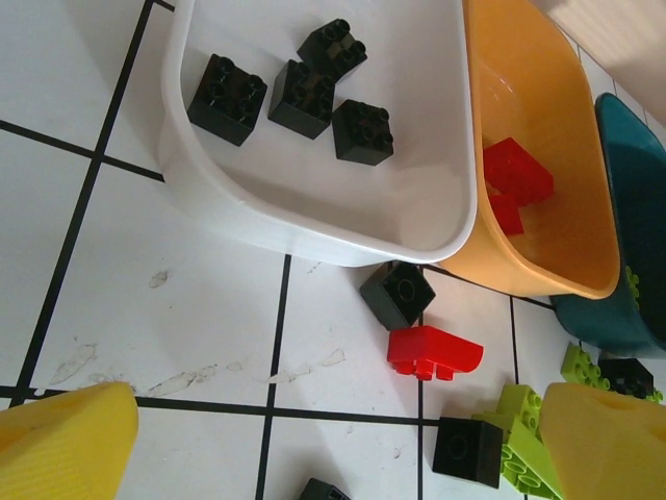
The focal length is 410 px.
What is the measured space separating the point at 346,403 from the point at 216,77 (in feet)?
0.591

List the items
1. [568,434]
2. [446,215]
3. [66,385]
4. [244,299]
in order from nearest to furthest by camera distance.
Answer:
[568,434] → [66,385] → [244,299] → [446,215]

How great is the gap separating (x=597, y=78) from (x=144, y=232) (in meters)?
0.654

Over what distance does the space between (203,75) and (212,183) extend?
0.089m

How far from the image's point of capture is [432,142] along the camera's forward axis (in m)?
0.254

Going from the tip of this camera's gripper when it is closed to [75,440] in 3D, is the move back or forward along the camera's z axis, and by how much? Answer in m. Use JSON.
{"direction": "back", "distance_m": 0.020}

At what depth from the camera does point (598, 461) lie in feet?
0.246

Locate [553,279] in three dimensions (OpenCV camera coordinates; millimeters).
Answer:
(133, 16, 245)

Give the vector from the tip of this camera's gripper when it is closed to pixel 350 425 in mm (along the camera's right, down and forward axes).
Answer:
(9, 58, 125)

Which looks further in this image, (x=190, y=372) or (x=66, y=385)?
(x=190, y=372)

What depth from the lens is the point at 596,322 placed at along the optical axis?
327 mm

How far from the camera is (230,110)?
0.665ft

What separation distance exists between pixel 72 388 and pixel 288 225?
0.341 ft

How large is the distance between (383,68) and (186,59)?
0.486 ft

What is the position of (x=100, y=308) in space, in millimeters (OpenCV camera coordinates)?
(-95, 23, 168)

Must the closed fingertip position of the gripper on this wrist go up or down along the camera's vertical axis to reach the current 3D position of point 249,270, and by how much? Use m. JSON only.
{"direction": "up", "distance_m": 0.025}

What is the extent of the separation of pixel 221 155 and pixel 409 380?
169mm

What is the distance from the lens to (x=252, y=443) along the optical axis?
0.188m

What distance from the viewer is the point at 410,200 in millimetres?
256

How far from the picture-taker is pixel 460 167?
9.06 inches

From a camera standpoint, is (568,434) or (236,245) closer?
(568,434)

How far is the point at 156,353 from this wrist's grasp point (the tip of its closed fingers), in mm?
112

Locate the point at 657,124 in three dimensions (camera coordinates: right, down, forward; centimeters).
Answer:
(54.6, -21.4, 68.2)

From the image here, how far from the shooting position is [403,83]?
292mm

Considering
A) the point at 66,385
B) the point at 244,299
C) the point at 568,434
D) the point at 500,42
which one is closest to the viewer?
the point at 568,434

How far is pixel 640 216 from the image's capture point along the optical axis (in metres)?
0.451

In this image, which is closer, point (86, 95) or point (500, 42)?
point (86, 95)
